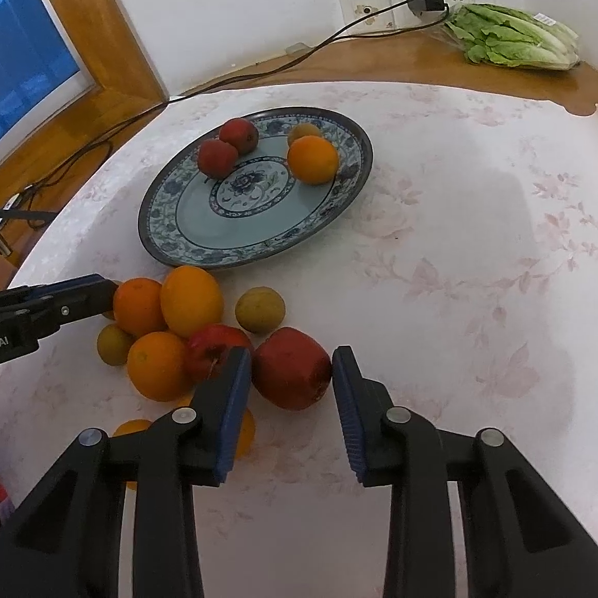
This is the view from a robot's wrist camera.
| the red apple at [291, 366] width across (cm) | 3 |
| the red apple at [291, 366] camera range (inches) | 4 |
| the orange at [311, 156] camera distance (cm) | 19 |
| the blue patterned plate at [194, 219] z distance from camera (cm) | 22 |
